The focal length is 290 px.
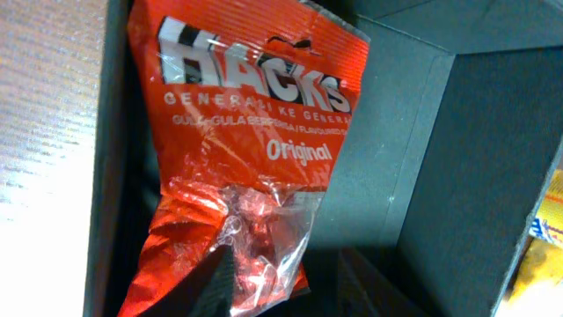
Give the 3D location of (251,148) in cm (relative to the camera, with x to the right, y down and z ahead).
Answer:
(-1.2, -0.4, 11.0)

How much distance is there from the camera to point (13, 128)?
0.12 m

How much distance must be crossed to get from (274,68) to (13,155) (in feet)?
0.40

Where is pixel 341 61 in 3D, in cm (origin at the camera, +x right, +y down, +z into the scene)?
(2.9, -4.8, 14.1)

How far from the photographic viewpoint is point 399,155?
0.20 meters

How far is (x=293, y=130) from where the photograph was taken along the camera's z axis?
0.12 metres

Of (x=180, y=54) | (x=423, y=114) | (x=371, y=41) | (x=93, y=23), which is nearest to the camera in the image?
(x=180, y=54)

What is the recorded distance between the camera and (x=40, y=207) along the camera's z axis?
0.438ft

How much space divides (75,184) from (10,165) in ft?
0.08

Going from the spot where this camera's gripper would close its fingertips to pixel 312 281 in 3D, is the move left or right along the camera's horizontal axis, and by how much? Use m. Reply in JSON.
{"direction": "right", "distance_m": 0.021}

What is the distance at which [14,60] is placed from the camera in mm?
116

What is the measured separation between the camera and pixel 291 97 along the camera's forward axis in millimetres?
120

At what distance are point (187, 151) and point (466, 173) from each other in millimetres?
169

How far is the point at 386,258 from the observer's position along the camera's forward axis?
0.23 m

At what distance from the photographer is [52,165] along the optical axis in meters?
0.13

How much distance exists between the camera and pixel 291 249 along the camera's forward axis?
123 millimetres

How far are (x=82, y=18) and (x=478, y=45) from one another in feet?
0.67

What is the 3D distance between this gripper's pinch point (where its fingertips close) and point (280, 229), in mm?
24

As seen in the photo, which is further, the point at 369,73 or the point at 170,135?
the point at 369,73

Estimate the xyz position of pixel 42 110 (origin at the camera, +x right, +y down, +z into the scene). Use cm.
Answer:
(-10.6, -2.1, 12.4)

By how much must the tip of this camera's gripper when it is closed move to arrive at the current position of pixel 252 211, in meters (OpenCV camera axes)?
(-0.012, -0.013, 0.019)

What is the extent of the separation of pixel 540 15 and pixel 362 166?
112 millimetres

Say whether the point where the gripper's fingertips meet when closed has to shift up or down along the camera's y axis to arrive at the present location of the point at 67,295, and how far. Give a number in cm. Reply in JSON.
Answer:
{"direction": "down", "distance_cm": 3.8}

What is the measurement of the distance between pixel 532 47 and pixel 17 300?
297 millimetres

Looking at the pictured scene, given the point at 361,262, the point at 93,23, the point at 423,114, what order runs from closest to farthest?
1. the point at 361,262
2. the point at 93,23
3. the point at 423,114

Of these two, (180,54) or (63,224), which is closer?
(180,54)

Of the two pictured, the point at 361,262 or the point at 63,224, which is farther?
the point at 63,224
